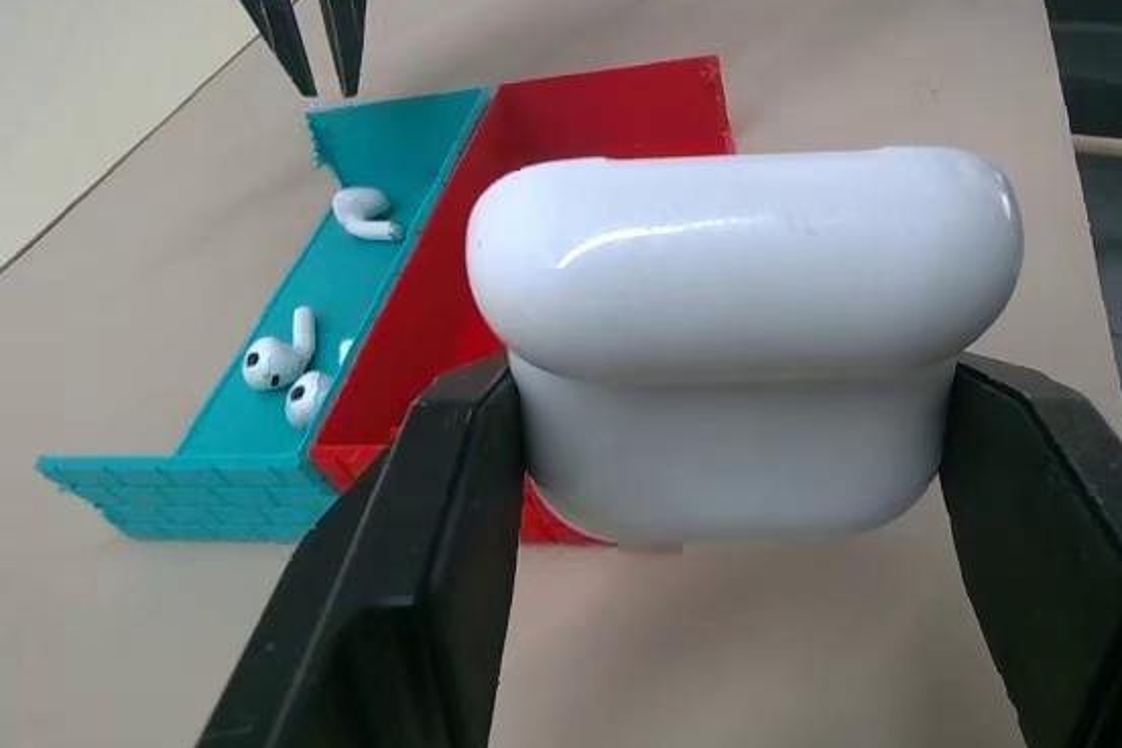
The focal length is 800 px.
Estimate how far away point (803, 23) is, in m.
0.295
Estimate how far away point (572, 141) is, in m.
0.255
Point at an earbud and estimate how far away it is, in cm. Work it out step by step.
Pixel: (295, 403)
Opposite edges: (290, 421), (323, 372)
Span in pixels = sqrt((323 - 290)^2 + (421 - 372)^2) = 59 px
Actual span ≈ 1.4 cm
Depth = focal length * actual span / span in pixels = 800 * 1.4 / 59 = 19.0 cm
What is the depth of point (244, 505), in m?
0.169
